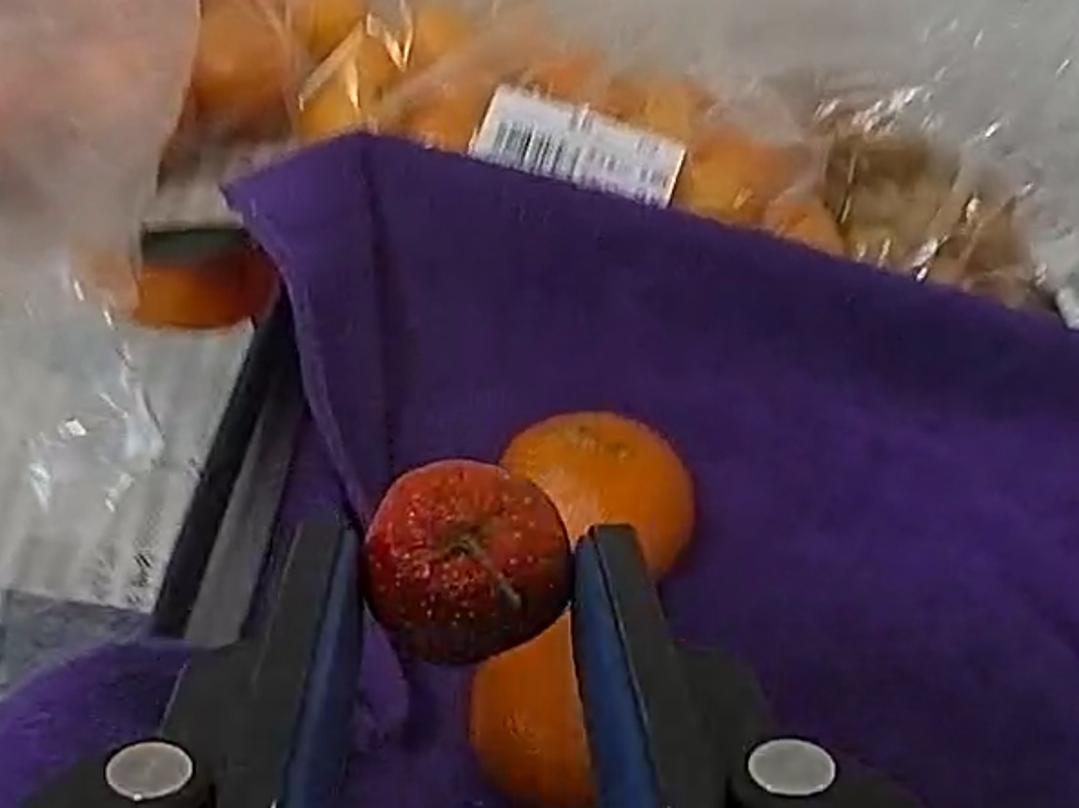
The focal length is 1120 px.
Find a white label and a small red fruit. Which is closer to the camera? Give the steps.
White label: pixel (527, 131), depth ≈ 31.0 cm
Small red fruit: pixel (465, 556), depth ≈ 11.1 cm
Compare the depths: 11.1 < 31.0
Closer: small red fruit
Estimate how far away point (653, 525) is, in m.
0.212
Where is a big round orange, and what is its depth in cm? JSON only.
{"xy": [527, 696], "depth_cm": 17.6}
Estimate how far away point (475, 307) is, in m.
0.278
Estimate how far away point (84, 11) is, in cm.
27.0
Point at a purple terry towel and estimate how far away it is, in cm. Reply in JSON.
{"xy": [960, 507], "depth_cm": 26.8}
